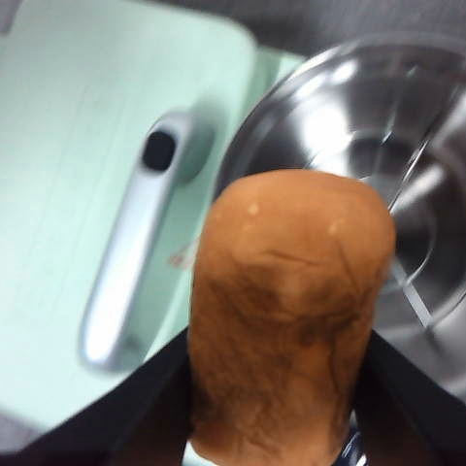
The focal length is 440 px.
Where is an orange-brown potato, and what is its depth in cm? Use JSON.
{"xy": [296, 248], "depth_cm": 8.7}
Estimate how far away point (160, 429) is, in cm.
8.9
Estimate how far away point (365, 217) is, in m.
0.09
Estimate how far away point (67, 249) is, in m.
0.26
